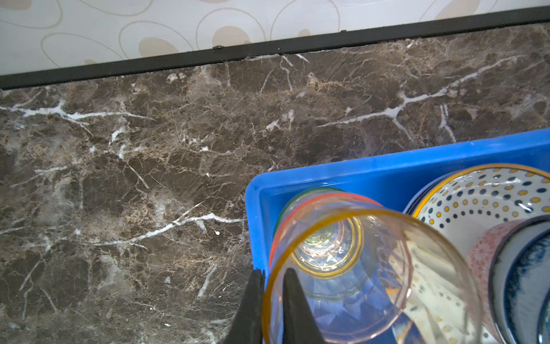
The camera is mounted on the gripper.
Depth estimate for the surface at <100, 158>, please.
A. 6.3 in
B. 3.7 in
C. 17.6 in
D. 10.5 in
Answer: D.
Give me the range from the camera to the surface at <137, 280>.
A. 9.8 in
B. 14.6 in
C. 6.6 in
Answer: A.
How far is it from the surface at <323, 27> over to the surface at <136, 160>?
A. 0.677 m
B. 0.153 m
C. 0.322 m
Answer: C.
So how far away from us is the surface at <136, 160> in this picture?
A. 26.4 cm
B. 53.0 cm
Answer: A.
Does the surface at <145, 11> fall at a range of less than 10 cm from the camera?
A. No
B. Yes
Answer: A.
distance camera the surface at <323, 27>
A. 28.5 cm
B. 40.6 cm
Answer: A.
